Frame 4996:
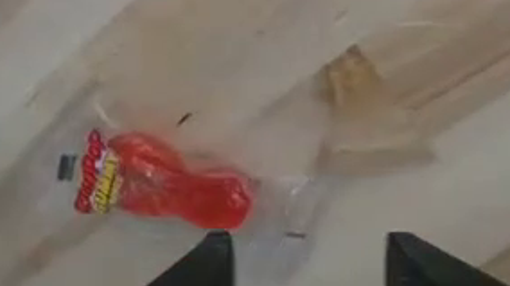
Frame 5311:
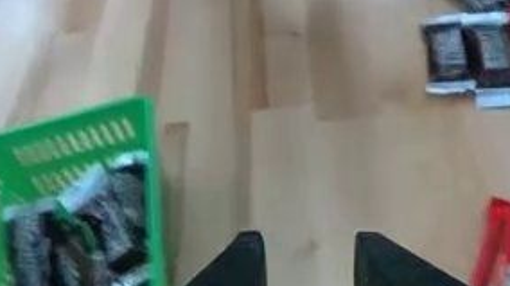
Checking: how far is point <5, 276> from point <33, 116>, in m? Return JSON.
{"result_m": 0.154}

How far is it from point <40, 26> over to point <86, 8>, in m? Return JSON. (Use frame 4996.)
{"result_m": 0.015}

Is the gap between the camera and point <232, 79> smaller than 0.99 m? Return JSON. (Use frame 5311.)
{"result": true}

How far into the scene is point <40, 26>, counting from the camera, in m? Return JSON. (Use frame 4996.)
{"result_m": 0.158}

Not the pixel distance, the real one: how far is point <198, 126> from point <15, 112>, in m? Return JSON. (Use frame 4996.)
{"result_m": 0.054}

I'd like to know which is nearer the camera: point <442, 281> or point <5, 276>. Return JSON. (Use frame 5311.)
{"result": "point <442, 281>"}

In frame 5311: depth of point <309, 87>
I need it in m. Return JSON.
{"result_m": 0.401}

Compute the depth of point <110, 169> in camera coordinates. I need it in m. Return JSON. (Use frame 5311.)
{"result_m": 0.355}

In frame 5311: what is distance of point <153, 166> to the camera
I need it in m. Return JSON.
{"result_m": 0.309}

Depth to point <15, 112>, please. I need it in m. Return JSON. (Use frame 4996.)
{"result_m": 0.168}

